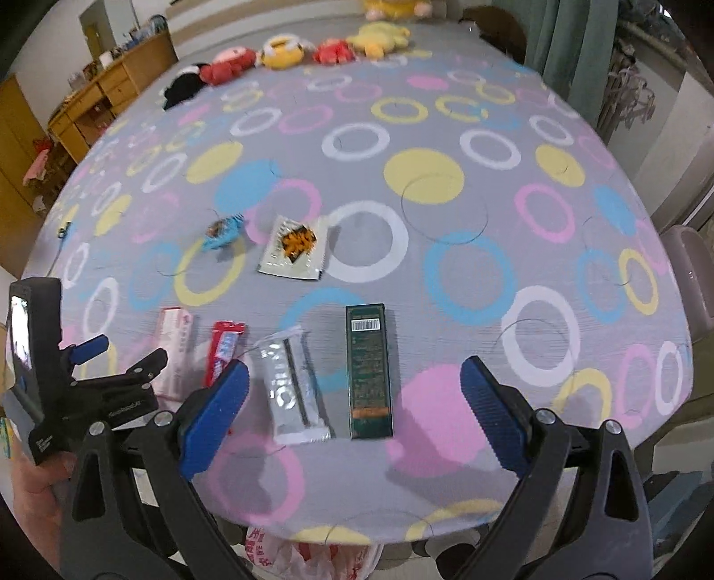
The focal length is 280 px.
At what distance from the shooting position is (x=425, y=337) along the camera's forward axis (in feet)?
0.810

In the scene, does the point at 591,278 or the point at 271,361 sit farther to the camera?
the point at 591,278

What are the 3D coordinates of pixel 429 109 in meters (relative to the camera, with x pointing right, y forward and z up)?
(0.135, 0.426, 0.334)

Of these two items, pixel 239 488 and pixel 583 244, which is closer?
pixel 239 488

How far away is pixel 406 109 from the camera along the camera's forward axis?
0.427 meters

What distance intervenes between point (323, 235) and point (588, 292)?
0.327m

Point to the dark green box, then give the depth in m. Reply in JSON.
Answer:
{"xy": [371, 370], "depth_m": 0.221}

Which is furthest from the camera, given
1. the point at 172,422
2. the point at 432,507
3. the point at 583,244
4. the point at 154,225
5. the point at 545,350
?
the point at 154,225

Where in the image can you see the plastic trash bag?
[313,558]

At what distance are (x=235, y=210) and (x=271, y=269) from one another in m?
0.122

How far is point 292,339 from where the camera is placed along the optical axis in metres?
0.246

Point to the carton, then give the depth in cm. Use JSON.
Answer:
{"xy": [176, 353], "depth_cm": 23.6}

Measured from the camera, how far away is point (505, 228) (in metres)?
0.294

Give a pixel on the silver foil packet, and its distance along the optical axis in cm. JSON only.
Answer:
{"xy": [292, 388], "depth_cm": 22.0}

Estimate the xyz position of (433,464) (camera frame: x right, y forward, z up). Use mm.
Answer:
(65, 194, -152)

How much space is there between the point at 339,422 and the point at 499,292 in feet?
0.666

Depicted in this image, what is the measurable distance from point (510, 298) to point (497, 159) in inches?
9.33

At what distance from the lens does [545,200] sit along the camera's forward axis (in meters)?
0.311

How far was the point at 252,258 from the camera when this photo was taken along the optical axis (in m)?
0.303

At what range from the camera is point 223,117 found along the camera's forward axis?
1.610 ft

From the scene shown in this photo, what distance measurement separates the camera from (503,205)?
31.0 centimetres
